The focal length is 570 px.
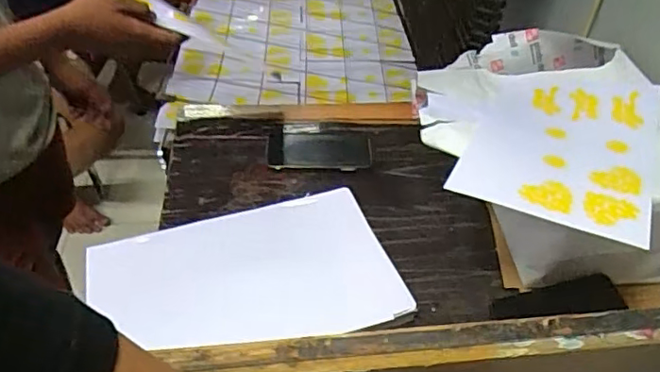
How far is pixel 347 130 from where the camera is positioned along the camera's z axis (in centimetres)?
94.5

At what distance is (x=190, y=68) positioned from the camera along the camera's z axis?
1587 mm

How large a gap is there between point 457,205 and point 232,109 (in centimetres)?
41.7

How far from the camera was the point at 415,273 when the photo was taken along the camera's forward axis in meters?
0.748

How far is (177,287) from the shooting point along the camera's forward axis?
0.709 meters

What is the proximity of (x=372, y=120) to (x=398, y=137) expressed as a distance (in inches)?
2.23

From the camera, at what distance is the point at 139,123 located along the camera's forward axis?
2.159 metres

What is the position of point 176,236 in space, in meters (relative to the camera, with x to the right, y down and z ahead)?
(-0.196, 0.064, 0.754)

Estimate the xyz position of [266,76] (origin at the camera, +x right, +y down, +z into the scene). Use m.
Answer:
(-0.164, -0.286, 1.514)

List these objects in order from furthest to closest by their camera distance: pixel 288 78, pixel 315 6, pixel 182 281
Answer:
pixel 315 6 > pixel 288 78 > pixel 182 281

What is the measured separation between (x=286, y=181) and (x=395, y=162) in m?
0.172

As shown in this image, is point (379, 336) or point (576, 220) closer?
point (379, 336)

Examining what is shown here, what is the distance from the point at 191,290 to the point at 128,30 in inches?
13.18

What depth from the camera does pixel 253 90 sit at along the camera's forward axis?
153.9 cm

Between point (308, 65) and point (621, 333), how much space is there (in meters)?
1.273

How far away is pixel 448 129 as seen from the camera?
71.6 centimetres

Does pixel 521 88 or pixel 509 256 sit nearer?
pixel 509 256

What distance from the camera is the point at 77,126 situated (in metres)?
1.528

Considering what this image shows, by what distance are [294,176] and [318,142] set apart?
8.8 centimetres

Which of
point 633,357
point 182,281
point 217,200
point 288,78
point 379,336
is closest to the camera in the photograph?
point 379,336

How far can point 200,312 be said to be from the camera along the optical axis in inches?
27.39

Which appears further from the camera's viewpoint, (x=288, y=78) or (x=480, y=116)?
(x=288, y=78)

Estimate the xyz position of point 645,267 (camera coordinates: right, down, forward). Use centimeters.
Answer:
(39.8, 10.3, 69.8)
